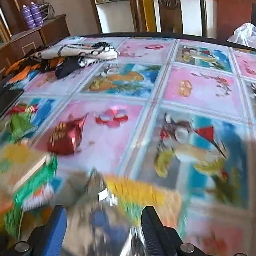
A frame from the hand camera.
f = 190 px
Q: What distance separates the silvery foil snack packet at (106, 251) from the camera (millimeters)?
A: That's 118 millimeters.
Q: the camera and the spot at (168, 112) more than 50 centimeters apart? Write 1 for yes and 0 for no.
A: 0
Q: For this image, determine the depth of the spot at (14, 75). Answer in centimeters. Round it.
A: Estimated at 46 centimeters.
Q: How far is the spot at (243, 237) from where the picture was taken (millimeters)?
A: I'd estimate 139 millimeters.
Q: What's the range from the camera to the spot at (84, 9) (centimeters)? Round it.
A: The camera is 142 centimeters from the spot at (84, 9).
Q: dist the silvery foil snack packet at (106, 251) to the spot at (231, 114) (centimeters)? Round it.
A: 25 centimeters or so.
